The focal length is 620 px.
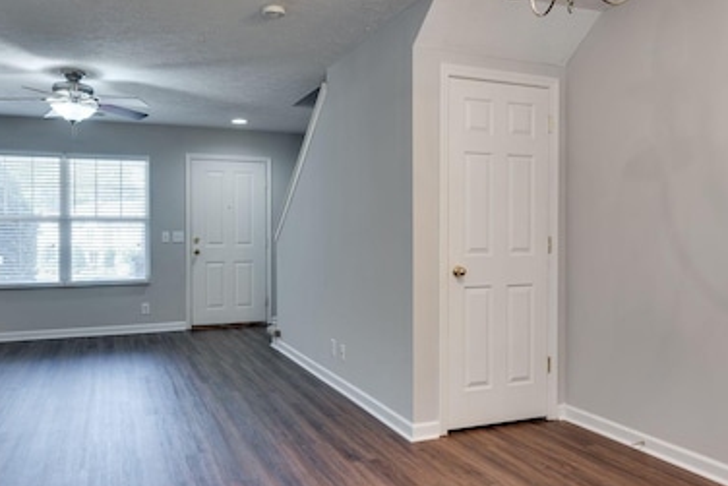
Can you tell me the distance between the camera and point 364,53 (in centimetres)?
423

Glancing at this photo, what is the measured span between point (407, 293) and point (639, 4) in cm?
208

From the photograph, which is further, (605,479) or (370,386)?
(370,386)

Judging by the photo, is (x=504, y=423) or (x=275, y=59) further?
(x=275, y=59)

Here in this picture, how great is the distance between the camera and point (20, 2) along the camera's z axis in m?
3.55

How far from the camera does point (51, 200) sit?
23.5 feet

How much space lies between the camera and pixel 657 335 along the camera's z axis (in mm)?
3267

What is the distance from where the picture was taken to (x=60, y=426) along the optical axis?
401 cm

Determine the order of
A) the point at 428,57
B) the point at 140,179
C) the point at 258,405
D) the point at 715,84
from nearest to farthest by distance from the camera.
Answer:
the point at 715,84 → the point at 428,57 → the point at 258,405 → the point at 140,179

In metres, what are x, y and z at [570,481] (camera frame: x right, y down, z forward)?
(1.00, 1.15, 2.96)

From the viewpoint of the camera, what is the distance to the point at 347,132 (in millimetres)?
4568

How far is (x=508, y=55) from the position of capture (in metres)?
3.74

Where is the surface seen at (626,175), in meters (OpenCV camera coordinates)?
(1.50, -0.39, 3.46)

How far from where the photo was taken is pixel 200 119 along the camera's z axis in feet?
23.5

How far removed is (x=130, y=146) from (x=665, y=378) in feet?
20.8

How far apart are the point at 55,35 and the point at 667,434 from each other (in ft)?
14.5

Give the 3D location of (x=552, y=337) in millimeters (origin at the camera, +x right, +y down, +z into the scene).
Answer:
(1211, 604, 3919)

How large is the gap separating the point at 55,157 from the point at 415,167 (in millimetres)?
5203

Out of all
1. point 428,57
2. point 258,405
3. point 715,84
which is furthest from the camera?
point 258,405

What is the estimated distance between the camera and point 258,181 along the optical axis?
8.10m

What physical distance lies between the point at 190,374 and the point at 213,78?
251 cm

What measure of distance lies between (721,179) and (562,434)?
1.71m
